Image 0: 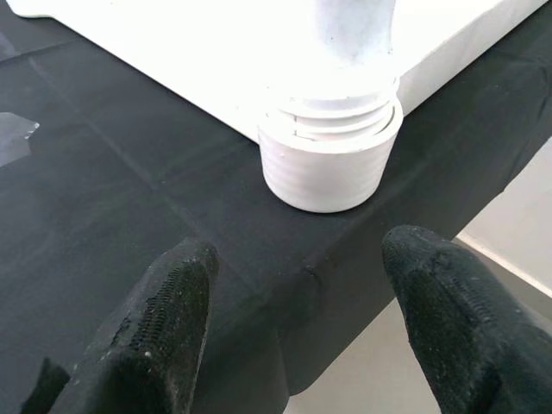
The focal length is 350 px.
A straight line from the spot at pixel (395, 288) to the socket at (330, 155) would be 6.1 centimeters long.
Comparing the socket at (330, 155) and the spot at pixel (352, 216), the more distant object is the spot at pixel (352, 216).
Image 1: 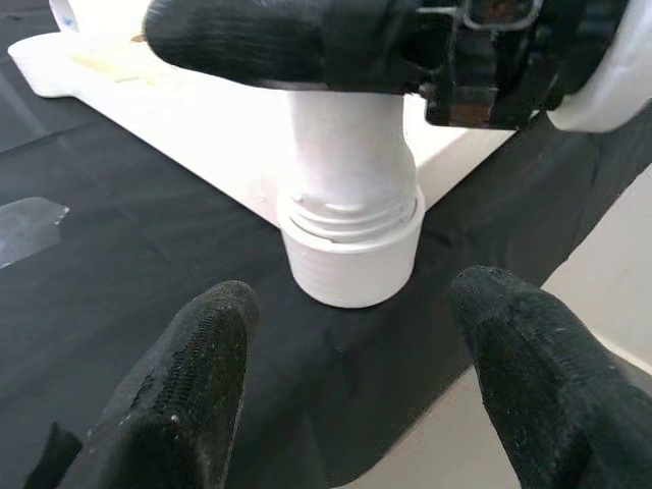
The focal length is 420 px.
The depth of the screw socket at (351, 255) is 14.7 centimeters.
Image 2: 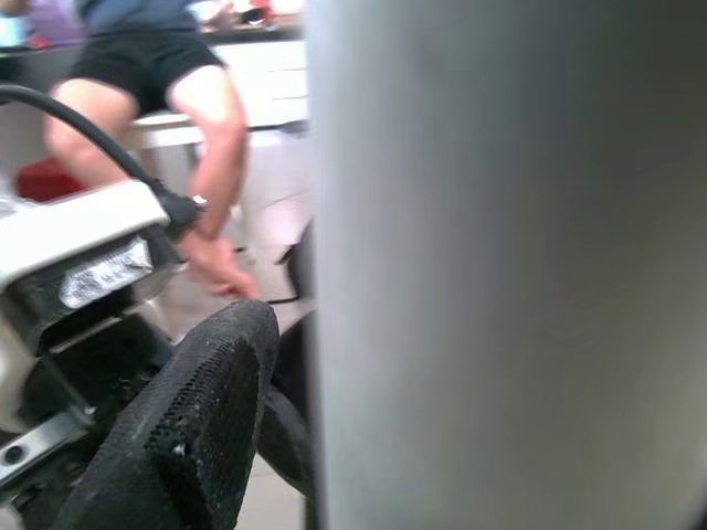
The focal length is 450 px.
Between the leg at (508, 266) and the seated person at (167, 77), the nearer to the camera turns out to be the leg.
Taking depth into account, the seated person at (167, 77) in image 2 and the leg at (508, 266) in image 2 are 103.8 centimeters apart.
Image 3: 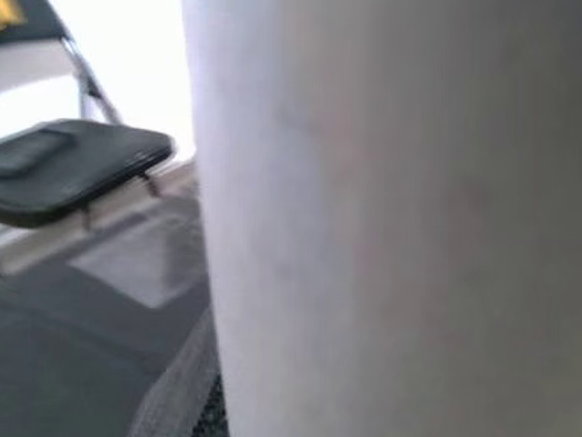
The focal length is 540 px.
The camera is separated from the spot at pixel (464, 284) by 4.6 centimeters.
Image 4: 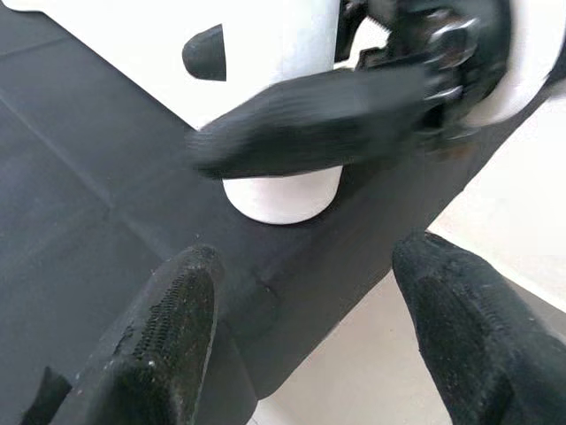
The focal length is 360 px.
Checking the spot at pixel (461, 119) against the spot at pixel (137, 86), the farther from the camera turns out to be the spot at pixel (137, 86).
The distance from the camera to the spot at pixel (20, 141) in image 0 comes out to 21.1 centimeters.
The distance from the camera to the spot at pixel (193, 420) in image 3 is 6.5 centimeters.
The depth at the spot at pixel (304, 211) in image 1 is 14.7 centimeters.
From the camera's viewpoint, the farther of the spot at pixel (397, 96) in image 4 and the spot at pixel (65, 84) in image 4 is the spot at pixel (65, 84) in image 4.
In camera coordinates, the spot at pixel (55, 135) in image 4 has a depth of 22.5 centimeters.
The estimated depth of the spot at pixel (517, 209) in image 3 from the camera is 4.3 centimeters.
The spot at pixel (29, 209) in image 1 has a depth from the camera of 23.4 centimeters.
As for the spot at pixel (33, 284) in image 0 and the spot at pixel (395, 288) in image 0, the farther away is the spot at pixel (33, 284) in image 0.
